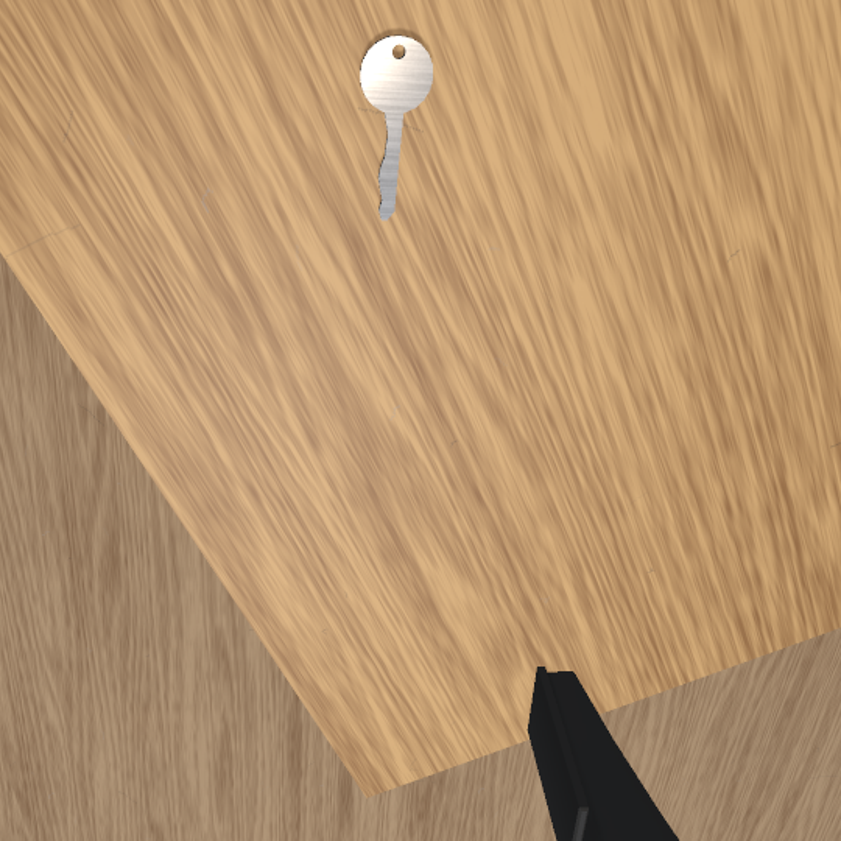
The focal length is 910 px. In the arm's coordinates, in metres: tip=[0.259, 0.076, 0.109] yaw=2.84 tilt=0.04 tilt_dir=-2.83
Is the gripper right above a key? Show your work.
Key: pixel (394, 98)
Spot straight below the gripper: (263, 241)
Gap right in the image ≈ 0.041 m
Gap up in the image ≈ 0.044 m
Image right, in the arm's axes = (cos(yaw), sin(yaw)) = (cos(2.84), sin(2.84)) = (-0.955, 0.297)
Image up, in the arm's axes = (-sin(yaw), cos(yaw)) = (-0.297, -0.955)
Move = gap right * image right + gap up * image up = 0.041 * (-0.955, 0.297) + 0.044 * (-0.297, -0.955) = (-0.052, -0.030) m
Goal = tip + move = (0.259, 0.076) + (-0.052, -0.030) = (0.207, 0.046) m
Distance to move = sqrt((-0.052)^2 + (-0.030)^2) = 0.060 m
Lined up (within 0.02 m)? 0.060 >= 0.02, so no
